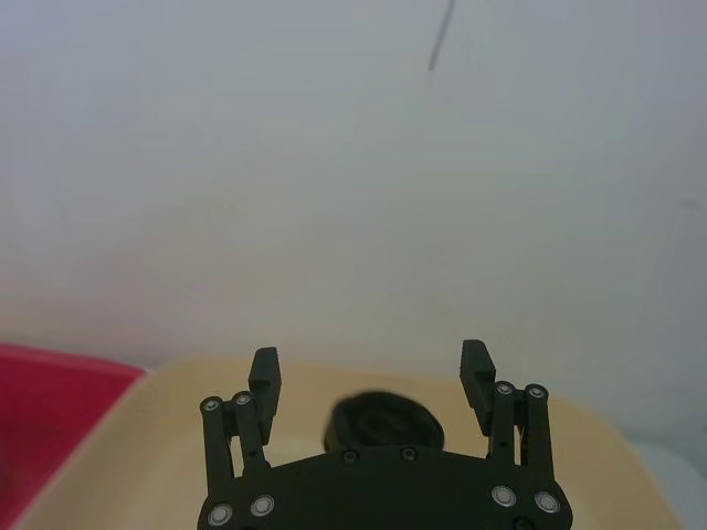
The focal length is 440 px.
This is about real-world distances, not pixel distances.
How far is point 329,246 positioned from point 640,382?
32.2 cm

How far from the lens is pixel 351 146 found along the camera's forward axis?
1.135ft

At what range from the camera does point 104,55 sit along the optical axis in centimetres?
33.8

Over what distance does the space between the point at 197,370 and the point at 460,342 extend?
0.233m

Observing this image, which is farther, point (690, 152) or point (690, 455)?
point (690, 455)

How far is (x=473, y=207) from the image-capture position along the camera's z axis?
0.356m

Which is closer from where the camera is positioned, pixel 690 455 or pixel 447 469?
pixel 447 469

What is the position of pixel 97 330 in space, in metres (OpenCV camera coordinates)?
(-0.263, 0.067, 0.442)

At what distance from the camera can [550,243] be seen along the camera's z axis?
0.363 m

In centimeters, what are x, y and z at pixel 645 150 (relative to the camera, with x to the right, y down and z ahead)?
(22.2, -8.7, 32.8)

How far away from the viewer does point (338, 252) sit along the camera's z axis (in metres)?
0.383

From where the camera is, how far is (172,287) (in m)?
0.414

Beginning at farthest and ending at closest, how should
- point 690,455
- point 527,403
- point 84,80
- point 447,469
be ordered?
point 690,455 → point 84,80 → point 527,403 → point 447,469

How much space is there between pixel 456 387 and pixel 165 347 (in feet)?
0.953

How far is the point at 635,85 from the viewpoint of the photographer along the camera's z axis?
12.26 inches

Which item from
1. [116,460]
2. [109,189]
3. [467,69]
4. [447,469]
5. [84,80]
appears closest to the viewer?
[447,469]

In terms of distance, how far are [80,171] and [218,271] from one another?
146 millimetres

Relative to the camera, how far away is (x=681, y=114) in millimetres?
316

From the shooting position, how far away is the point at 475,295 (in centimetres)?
38.7

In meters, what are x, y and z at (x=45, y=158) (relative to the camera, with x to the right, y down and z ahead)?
(-0.269, -0.093, 0.376)

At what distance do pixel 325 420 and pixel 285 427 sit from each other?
0.116 feet

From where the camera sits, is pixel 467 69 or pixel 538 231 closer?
pixel 467 69

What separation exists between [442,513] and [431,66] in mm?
303
